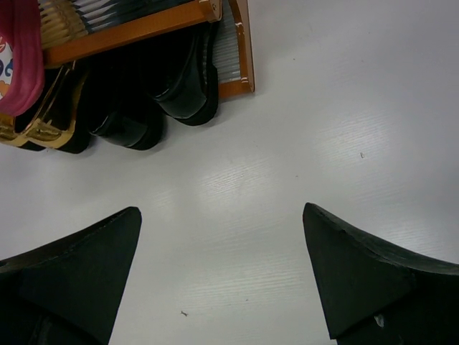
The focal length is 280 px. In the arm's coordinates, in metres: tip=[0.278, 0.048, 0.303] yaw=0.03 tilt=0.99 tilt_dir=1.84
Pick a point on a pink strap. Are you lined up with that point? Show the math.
Pink strap: at (19, 14)
Going straight down, the gripper lands at: (294, 201)
Error right in the picture ≈ -0.287 m
Error up in the picture ≈ 0.227 m
Picture right, in the arm's axes = (cos(yaw), sin(yaw)) = (cos(0.03), sin(0.03)) = (1.000, 0.030)
Picture up, in the arm's axes = (-sin(yaw), cos(yaw)) = (-0.030, 1.000)
Move = error right × picture right + error up × picture up = -0.287 × (1.000, 0.030) + 0.227 × (-0.030, 1.000) = (-0.294, 0.218) m
New position = tip + move = (0.278, 0.048) + (-0.294, 0.218) = (-0.016, 0.266) m
Length of the move = √((-0.294)² + 0.218²) = 0.366 m
Lined up (within 0.02 m)? 0.366 ≥ 0.02, so no
